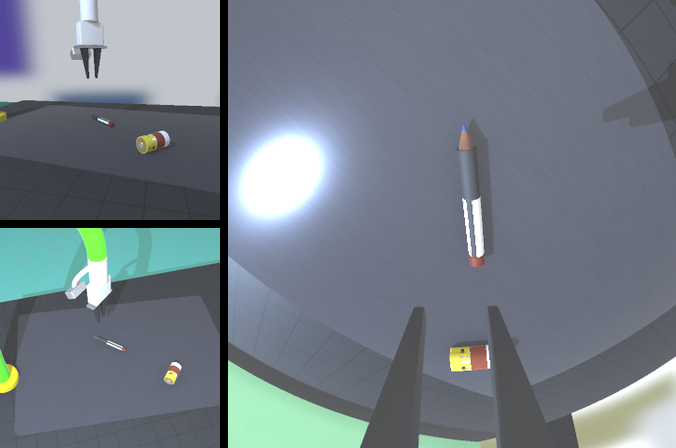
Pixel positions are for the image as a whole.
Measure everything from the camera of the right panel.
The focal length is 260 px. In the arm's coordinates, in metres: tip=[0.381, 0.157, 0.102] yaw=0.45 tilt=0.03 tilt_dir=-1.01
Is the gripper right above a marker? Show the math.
Marker: at (471, 197)
Spot straight below the gripper: (453, 174)
Gap right in the image ≈ 0.013 m
Gap up in the image ≈ -0.013 m
Image right, in the arm's axes = (cos(yaw), sin(yaw)) = (cos(0.45), sin(0.45)) = (0.900, 0.435)
Image up, in the arm's axes = (-sin(yaw), cos(yaw)) = (-0.435, 0.900)
Move = gap right * image right + gap up * image up = 0.013 * (0.900, 0.435) + (-0.013) * (-0.435, 0.900) = (0.017, -0.006) m
Target = tip + move = (0.381, 0.157) + (0.017, -0.006) = (0.398, 0.151) m
Distance to move = sqrt(0.017^2 + (-0.006)^2) = 0.018 m
Lined up (within 0.02 m)? 0.018 < 0.02, so yes
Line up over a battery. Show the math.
Battery: at (470, 357)
Spot straight below the gripper: (453, 174)
Gap right in the image ≈ 0.018 m
Gap up in the image ≈ -0.232 m
Image right, in the arm's axes = (cos(yaw), sin(yaw)) = (cos(0.45), sin(0.45)) = (0.900, 0.435)
Image up, in the arm's axes = (-sin(yaw), cos(yaw)) = (-0.435, 0.900)
Move = gap right * image right + gap up * image up = 0.018 * (0.900, 0.435) + (-0.232) * (-0.435, 0.900) = (0.117, -0.201) m
Target = tip + move = (0.381, 0.157) + (0.117, -0.201) = (0.498, -0.044) m
Distance to move = sqrt(0.117^2 + (-0.201)^2) = 0.233 m
Lined up already (within 0.02 m)? 0.233 >= 0.02, so no
